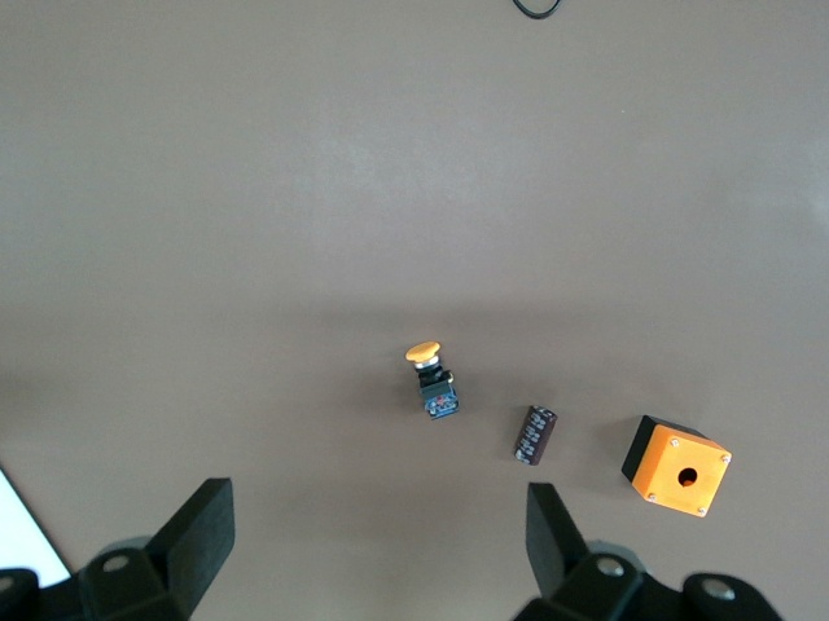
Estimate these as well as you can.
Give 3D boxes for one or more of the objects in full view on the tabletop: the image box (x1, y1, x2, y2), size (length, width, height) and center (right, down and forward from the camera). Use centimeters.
yellow push button switch: [622, 417, 732, 518]; [8.5, 8.1, 6.2]; [28.8, 16.7, 55.5] cm

